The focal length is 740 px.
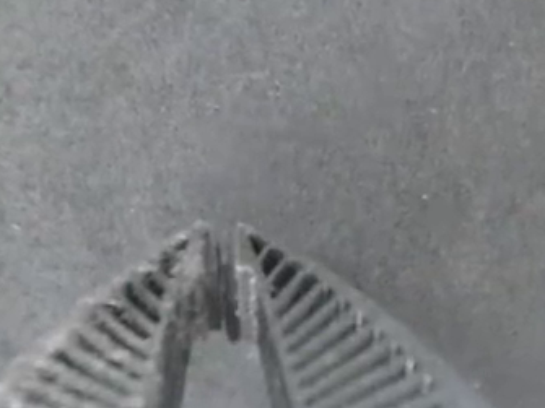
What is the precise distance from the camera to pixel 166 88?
0.144 meters

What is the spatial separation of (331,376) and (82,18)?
8.6 centimetres

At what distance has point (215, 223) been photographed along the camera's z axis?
0.483 feet

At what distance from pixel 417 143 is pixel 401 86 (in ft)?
0.040

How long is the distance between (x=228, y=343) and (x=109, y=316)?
4.5cm

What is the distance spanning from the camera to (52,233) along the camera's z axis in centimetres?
14.4

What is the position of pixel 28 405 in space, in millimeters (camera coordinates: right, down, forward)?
(-28, 23, 89)

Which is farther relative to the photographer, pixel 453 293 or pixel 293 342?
pixel 453 293

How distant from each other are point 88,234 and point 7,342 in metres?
0.025

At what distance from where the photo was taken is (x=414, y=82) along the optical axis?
150 mm

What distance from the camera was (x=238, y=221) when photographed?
0.148m

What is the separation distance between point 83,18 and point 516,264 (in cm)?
10.1

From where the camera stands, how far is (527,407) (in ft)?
0.516

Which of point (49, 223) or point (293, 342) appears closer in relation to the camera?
point (293, 342)

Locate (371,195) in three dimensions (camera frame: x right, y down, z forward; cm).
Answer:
(2.0, -0.2, 15.0)

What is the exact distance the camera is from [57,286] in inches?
5.69

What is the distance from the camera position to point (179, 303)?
11.0 cm

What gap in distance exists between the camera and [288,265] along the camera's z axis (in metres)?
0.118

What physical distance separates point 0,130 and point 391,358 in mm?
87

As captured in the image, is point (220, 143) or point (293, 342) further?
point (220, 143)

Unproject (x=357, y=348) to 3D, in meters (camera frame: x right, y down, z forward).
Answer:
(0.011, 0.019, 0.099)
